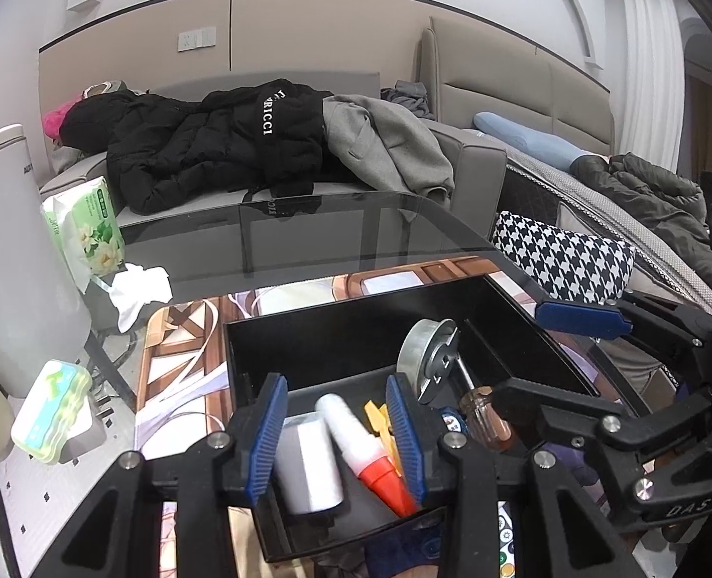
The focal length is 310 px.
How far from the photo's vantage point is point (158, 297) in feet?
0.88

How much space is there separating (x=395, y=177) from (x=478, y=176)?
0.26m

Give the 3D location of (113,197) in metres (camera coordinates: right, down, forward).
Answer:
(-0.669, -0.265, 0.635)

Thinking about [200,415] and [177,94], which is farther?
[177,94]

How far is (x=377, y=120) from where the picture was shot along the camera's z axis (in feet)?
2.58

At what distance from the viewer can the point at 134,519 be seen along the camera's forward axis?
0.04 m

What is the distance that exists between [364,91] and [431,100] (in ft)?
1.00

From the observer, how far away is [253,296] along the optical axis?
285 mm

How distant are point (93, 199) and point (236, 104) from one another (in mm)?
685

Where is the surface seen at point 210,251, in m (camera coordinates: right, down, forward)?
(-0.183, -0.049, 0.356)

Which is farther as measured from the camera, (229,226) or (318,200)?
(318,200)

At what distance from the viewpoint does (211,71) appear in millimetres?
984

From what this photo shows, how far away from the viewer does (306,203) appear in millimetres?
495

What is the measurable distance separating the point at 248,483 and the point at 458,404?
6.87 inches

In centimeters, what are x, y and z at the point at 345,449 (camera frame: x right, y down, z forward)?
(-0.5, 8.7, 15.2)

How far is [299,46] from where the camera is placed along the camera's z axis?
1028 millimetres

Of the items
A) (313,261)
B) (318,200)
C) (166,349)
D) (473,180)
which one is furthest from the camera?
(473,180)

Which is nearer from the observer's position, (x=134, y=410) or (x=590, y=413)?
(x=590, y=413)

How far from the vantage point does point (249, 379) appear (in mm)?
176

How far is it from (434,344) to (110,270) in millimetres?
377

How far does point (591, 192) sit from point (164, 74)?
1.70 meters

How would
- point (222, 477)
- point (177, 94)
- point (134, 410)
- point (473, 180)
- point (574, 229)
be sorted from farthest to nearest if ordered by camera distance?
point (177, 94)
point (473, 180)
point (574, 229)
point (134, 410)
point (222, 477)

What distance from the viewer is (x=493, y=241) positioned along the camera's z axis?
0.72 m
